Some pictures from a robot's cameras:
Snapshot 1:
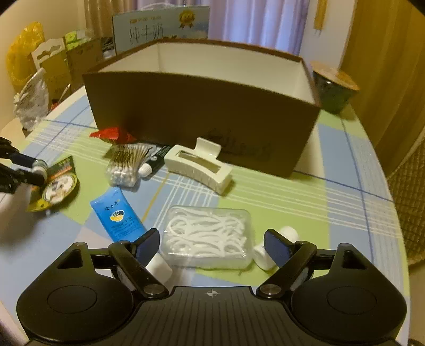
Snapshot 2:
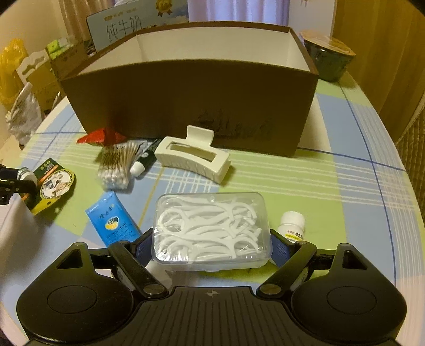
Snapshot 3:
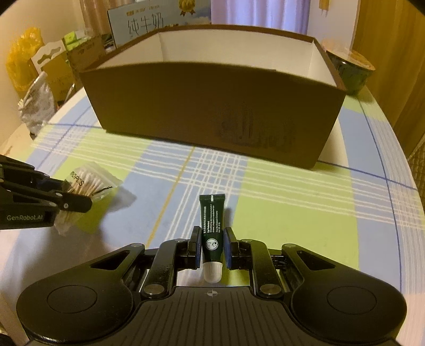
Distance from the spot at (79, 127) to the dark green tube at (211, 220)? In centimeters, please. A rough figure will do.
~35 cm
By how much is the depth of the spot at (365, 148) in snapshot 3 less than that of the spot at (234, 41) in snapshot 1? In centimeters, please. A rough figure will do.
89 cm
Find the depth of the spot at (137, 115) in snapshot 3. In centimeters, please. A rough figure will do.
~25 cm
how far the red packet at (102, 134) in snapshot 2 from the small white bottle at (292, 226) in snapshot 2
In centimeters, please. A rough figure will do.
~25 cm
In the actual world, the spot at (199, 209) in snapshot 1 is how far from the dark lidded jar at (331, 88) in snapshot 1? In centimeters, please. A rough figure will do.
~40 cm
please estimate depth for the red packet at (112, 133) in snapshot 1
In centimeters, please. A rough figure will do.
~25 cm
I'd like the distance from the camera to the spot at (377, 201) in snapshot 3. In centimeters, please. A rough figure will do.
~20 cm
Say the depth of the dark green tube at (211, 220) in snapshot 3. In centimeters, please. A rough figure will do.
~15 cm
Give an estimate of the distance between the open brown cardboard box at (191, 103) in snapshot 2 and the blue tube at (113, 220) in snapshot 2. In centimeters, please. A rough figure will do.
~15 cm
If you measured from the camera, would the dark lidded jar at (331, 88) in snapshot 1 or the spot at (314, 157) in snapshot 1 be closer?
the spot at (314, 157) in snapshot 1
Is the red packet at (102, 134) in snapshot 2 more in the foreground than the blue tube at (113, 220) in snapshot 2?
no
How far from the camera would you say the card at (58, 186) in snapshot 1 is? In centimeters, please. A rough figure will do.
~22 cm
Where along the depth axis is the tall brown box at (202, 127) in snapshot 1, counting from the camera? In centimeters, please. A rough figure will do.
~25 cm
